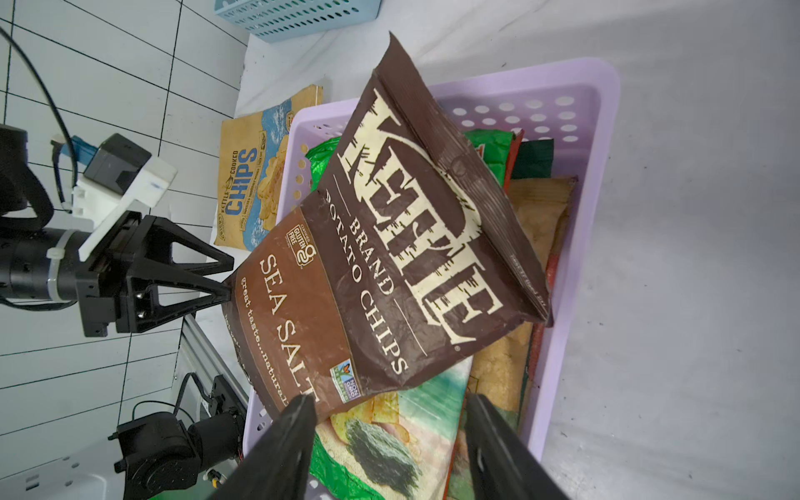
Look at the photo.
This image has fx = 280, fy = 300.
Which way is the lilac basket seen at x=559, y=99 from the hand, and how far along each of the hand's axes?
right by 3.6 inches / up by 3.5 inches / forward by 4.3 inches
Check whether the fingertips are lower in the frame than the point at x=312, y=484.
no
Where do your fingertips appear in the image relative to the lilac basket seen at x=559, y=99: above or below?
below
